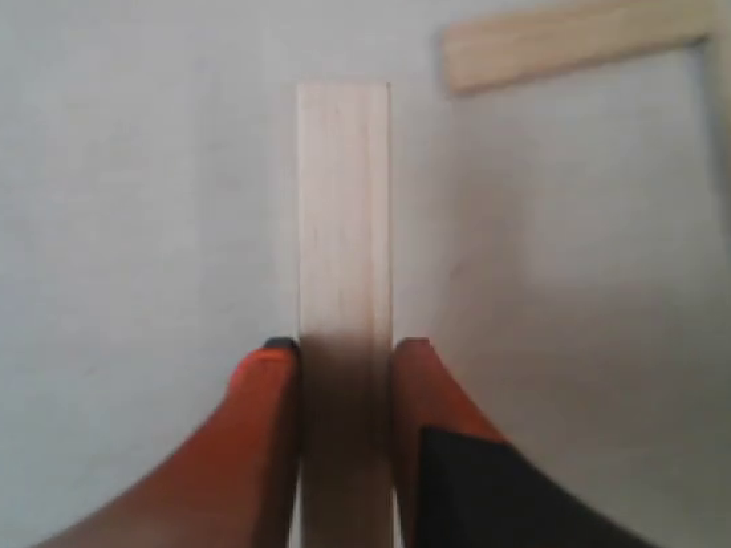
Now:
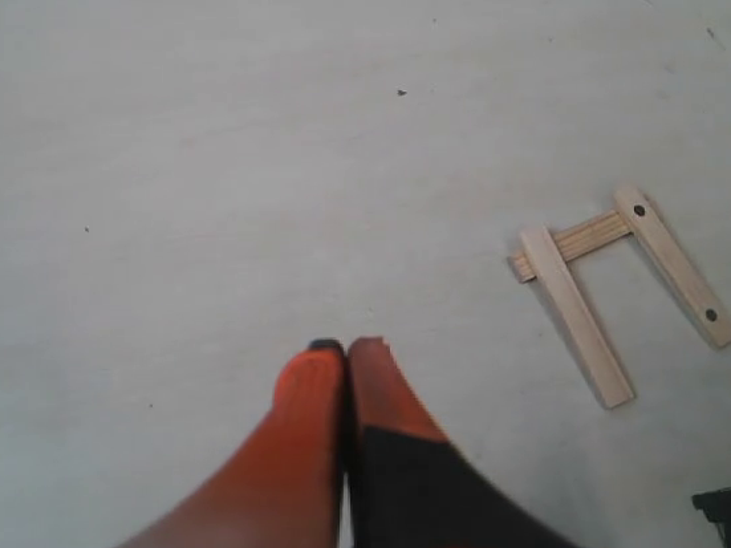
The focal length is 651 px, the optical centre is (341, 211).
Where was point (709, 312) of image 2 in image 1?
out of view
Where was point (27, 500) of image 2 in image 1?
out of view
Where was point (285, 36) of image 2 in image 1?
out of view
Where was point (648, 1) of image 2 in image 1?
out of view
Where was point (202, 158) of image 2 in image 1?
out of view
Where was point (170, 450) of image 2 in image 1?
out of view
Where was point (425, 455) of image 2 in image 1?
on the gripper
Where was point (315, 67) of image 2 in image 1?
out of view
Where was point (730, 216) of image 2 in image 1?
out of view
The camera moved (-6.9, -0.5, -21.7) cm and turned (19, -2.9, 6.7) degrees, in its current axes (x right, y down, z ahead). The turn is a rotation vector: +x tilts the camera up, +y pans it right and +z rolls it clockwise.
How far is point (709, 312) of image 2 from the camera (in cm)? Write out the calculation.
In image 1: out of view, so can't triangulate
Estimated depth ≈ 40.4 cm
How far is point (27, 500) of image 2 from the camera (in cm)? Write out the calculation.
In image 1: out of view, so can't triangulate
Estimated depth ≈ 31.7 cm
